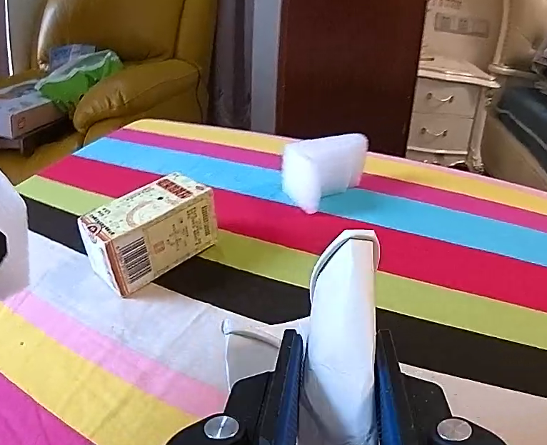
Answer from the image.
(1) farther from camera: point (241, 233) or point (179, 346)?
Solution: point (241, 233)
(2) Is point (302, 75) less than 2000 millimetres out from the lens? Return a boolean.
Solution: true
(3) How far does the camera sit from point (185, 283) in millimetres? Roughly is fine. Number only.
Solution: 317
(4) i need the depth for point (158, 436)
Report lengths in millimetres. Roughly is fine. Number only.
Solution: 208
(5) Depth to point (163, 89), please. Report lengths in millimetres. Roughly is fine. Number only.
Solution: 1249
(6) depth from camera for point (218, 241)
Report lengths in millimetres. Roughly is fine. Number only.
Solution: 365
